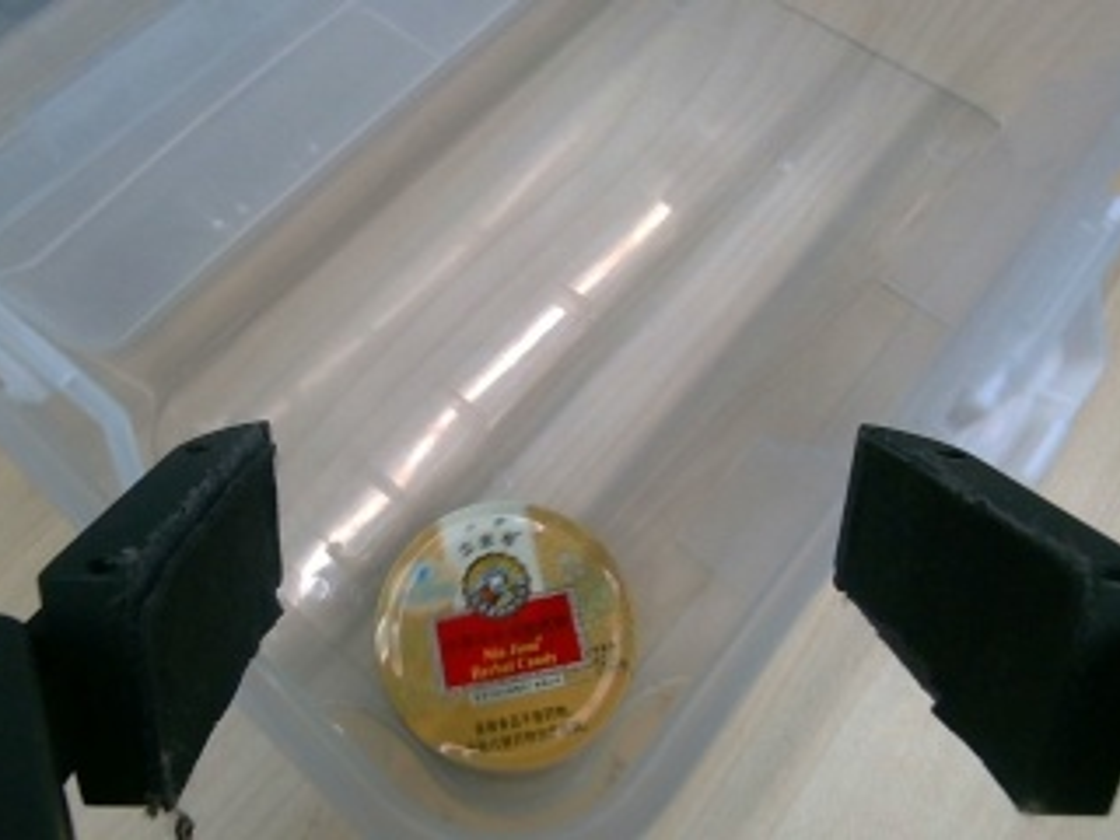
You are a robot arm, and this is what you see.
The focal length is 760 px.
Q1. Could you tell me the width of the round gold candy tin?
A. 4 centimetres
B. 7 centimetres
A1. B. 7 centimetres

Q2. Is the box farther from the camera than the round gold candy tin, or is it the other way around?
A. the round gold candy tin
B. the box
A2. B. the box

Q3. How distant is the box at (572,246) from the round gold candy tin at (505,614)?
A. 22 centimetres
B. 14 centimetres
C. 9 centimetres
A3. B. 14 centimetres

